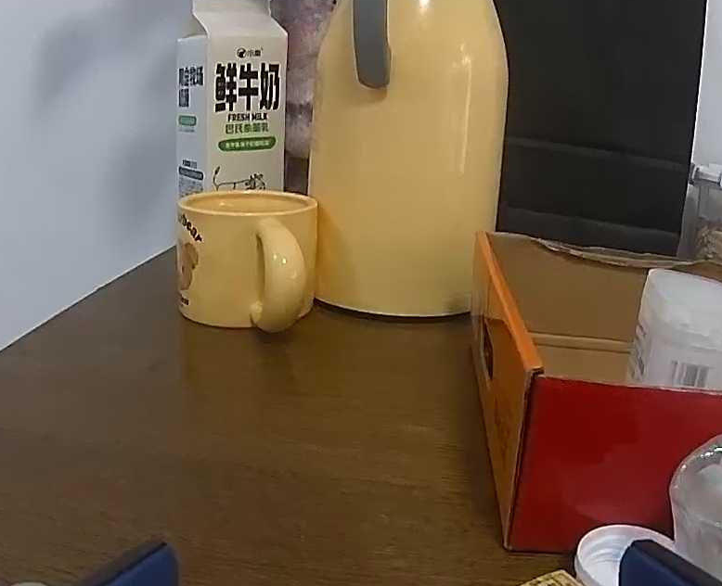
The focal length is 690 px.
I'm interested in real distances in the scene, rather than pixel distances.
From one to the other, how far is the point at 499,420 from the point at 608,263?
193mm

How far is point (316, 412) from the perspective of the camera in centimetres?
34.0

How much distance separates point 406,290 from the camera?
0.469 m

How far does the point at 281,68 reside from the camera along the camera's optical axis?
55.3 cm

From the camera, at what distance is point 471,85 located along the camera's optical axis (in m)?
0.449

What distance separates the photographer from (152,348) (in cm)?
41.0

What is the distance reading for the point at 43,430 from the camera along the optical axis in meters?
0.305

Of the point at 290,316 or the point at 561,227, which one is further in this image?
the point at 561,227

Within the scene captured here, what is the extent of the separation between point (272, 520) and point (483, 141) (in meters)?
0.313

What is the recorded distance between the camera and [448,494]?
0.888ft

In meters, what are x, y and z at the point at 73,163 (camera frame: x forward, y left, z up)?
(0.770, 0.341, 0.161)

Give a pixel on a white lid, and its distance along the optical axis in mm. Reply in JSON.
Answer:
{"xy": [600, 554], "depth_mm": 208}

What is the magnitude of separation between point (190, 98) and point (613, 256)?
0.352 m

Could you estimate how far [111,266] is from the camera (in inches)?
31.31

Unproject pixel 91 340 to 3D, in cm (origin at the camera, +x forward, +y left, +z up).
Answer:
(41.7, 17.1, -2.7)

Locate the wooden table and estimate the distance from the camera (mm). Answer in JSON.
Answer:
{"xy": [257, 462], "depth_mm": 289}

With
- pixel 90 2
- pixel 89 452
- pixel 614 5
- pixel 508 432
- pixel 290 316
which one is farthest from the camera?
pixel 90 2

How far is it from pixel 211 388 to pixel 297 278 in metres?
0.082

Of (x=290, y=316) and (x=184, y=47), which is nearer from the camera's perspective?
(x=290, y=316)
